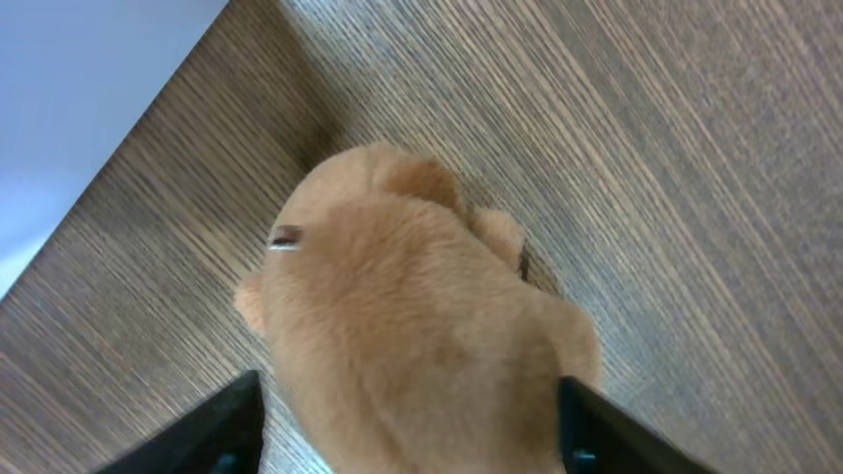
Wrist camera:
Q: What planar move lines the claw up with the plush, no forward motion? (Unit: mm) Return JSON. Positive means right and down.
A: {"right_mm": 2, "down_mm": -17}
